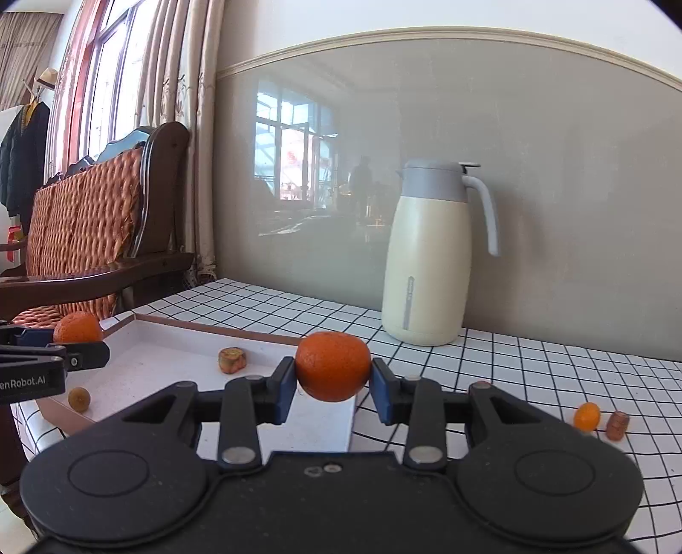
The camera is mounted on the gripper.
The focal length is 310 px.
the cream thermos jug located at column 429, row 256 to the wooden sofa located at column 90, row 239 straight line: 0.904 m.
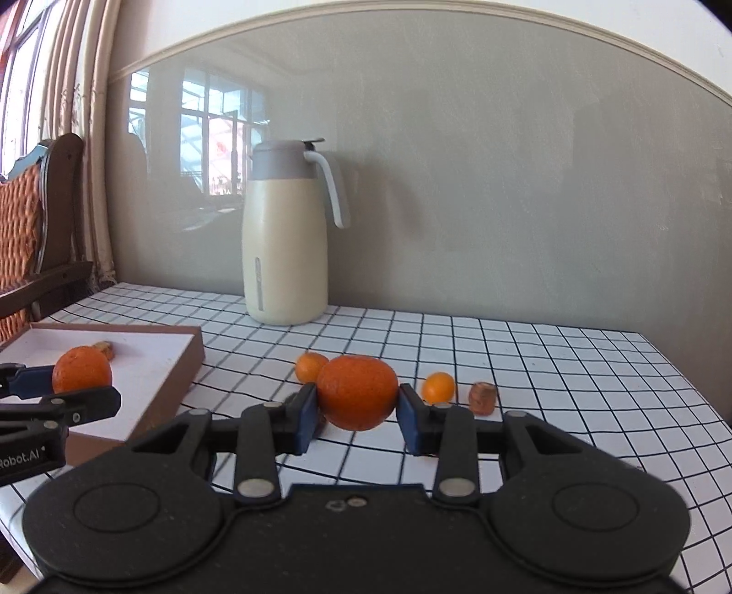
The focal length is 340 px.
the checked tablecloth located at column 549, row 389 to the tray located at column 151, row 366 straight line: 0.485 m.
